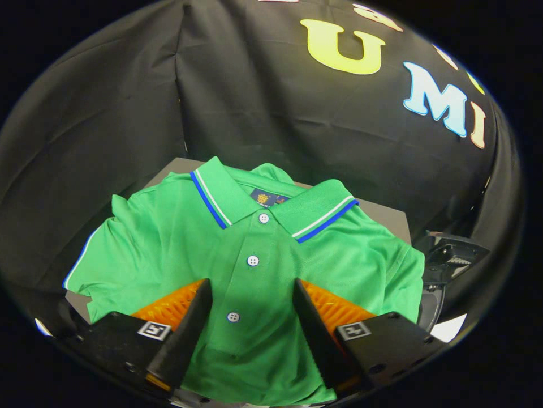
Prompt: closest to cam between the spot at (375, 199) and the folded green polo shirt seen at (253, 250)?
A. the folded green polo shirt seen at (253, 250)
B. the spot at (375, 199)
Response: A

Prompt: What's the distance between the spot at (383, 268) and the folded green polo shirt seen at (253, 250)?
A. 7.3 cm
B. 12.0 cm
C. 4.4 cm
D. 2.7 cm
Response: B

Prompt: From the camera's point of view, which is nearer: the spot at (212, 81) or the spot at (281, 289)?
A. the spot at (212, 81)
B. the spot at (281, 289)
Response: B

Prompt: Give me the range from the camera to the spot at (352, 300).
A. 5.3 cm
B. 11.3 cm
Response: B

Prompt: Who's farther from the camera here, the spot at (383, 268) or the spot at (293, 187)?
A. the spot at (383, 268)
B. the spot at (293, 187)
Response: B

